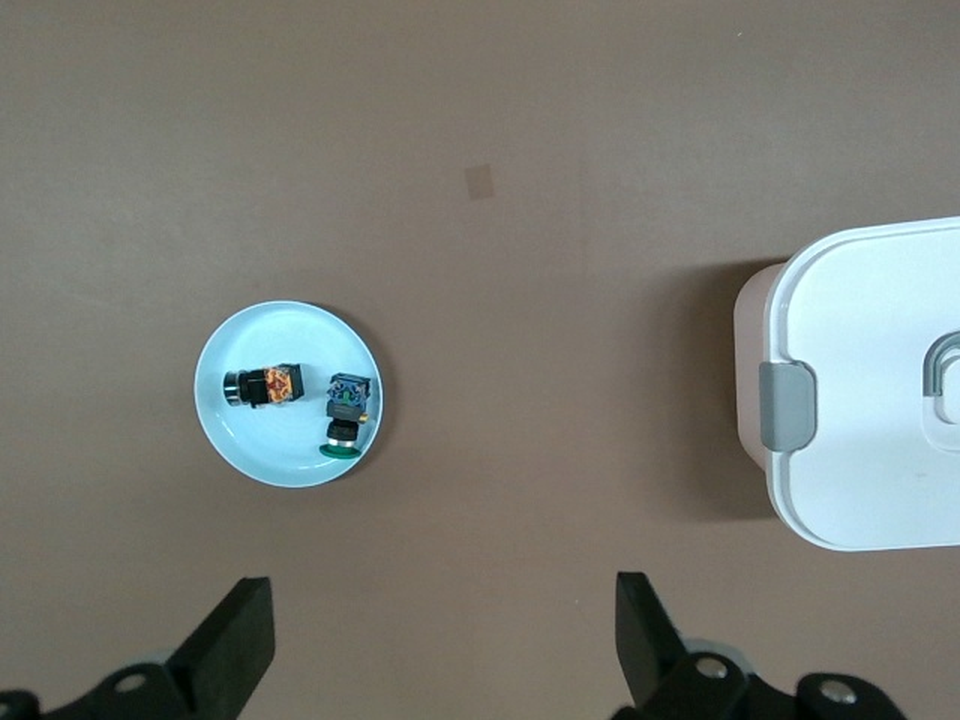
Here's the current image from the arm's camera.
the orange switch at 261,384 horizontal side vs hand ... left
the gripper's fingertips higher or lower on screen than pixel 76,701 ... higher
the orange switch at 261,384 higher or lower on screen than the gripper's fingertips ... higher
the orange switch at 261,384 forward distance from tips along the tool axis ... 38cm
